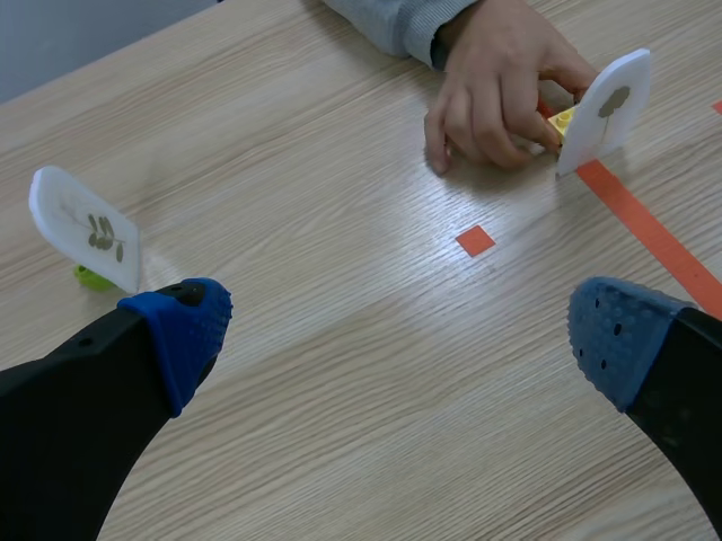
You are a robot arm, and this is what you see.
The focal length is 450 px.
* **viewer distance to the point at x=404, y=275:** 12 inches
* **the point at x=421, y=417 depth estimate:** 11 inches
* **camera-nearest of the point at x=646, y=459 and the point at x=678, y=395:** The point at x=678, y=395
